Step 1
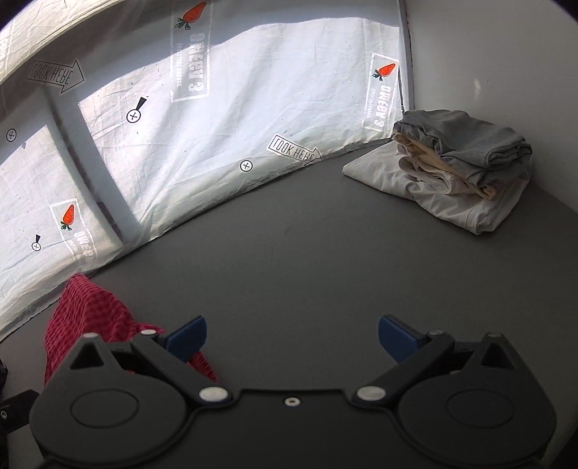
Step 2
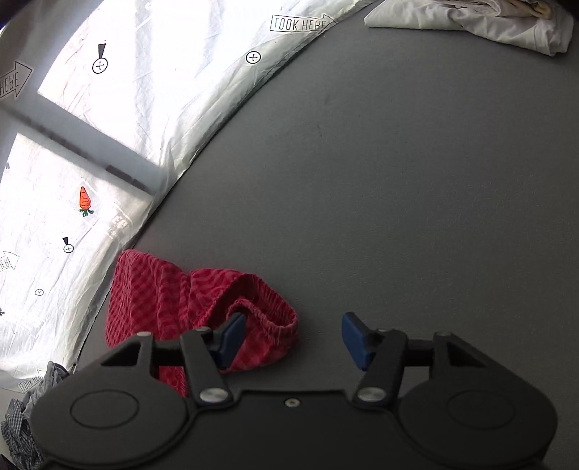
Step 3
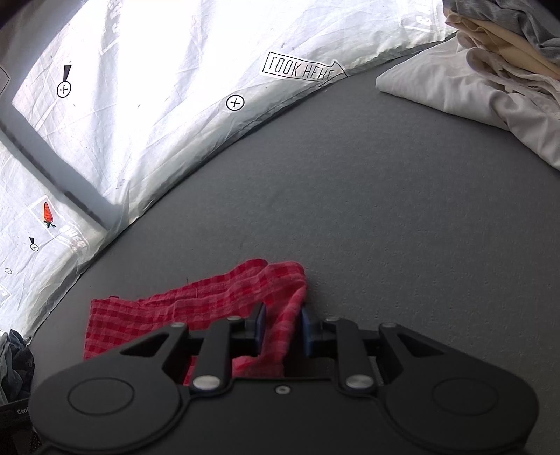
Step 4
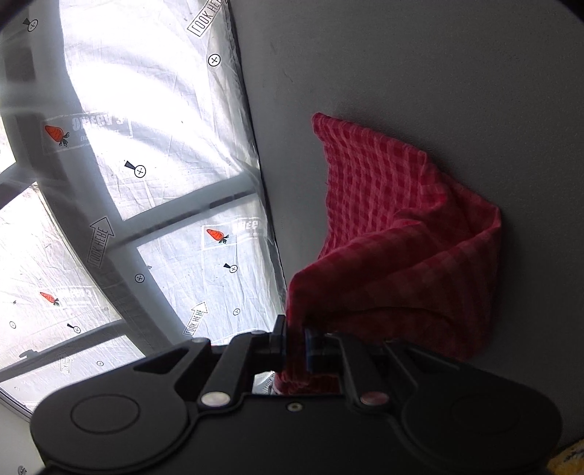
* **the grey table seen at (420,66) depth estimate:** 5.7 inches
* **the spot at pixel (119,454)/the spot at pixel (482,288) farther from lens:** the spot at pixel (482,288)
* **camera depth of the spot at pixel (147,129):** 18.4 inches
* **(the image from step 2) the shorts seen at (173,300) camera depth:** 12.3 inches
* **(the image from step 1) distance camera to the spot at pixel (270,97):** 20.9 inches
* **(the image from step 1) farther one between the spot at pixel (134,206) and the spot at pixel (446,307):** the spot at pixel (134,206)
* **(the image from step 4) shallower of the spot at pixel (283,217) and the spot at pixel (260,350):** the spot at pixel (260,350)
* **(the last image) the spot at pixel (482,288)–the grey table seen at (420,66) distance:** 6.2 inches
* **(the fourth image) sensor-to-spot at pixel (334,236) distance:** 14.5 inches
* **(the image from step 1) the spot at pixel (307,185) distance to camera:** 23.2 inches
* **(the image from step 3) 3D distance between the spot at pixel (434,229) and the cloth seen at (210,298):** 6.6 inches
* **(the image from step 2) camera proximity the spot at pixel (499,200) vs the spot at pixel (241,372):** the spot at pixel (499,200)
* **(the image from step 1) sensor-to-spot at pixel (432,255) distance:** 14.7 inches
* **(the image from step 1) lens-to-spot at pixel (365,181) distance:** 21.4 inches
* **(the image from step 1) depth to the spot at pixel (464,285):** 12.6 inches
